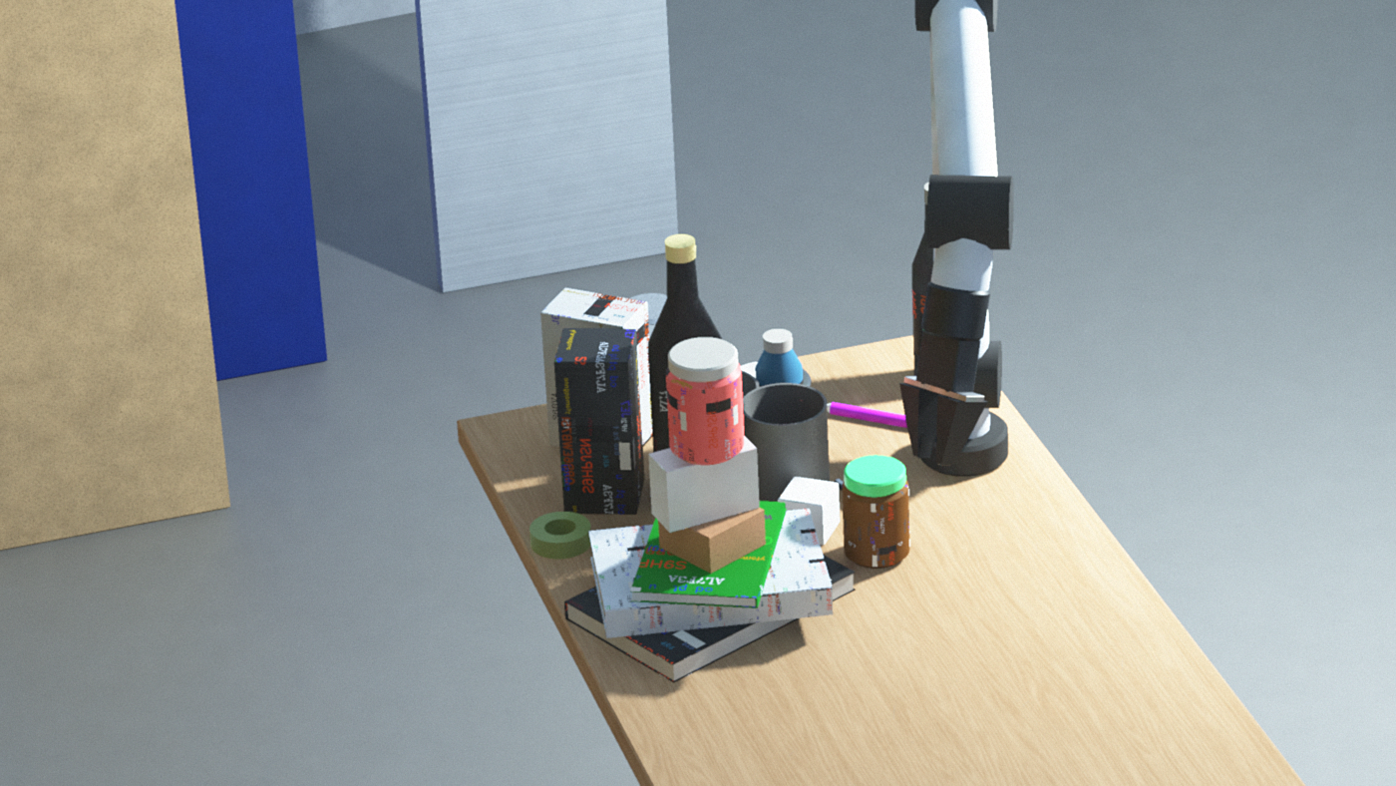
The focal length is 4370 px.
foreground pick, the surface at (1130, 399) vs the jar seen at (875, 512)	the jar seen at (875, 512)
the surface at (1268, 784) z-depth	4.0 m
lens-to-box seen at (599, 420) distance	4.4 m
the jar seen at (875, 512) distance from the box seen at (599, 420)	0.3 m
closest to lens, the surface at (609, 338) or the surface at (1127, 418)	the surface at (609, 338)
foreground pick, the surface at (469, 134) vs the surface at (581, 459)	the surface at (581, 459)
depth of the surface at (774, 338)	4.5 m
